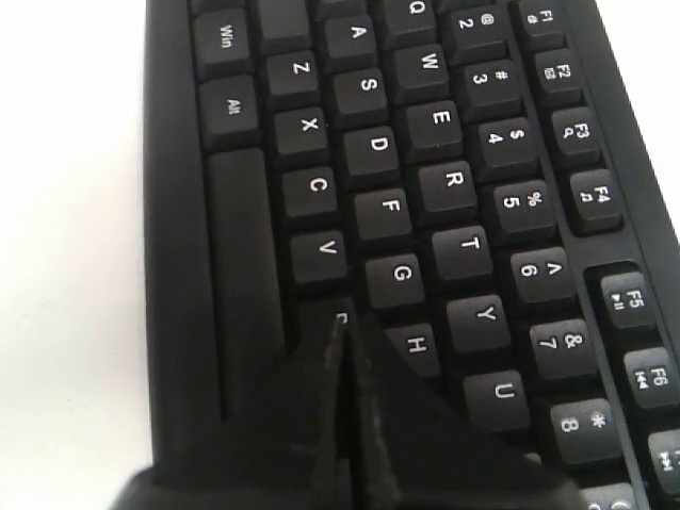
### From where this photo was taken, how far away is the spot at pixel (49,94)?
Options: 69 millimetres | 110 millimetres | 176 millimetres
176 millimetres

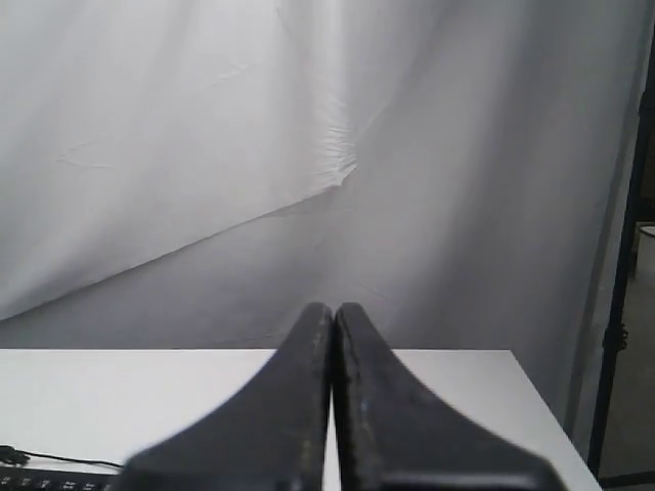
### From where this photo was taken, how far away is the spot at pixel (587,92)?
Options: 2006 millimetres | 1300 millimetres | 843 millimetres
843 millimetres

